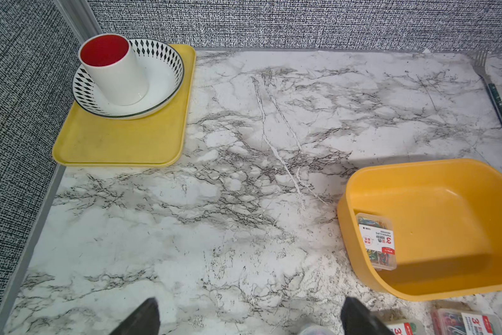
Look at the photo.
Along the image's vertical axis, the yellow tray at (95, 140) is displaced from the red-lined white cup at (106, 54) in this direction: down.
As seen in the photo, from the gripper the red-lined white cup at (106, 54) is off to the left.
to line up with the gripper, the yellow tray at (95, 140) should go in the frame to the right.
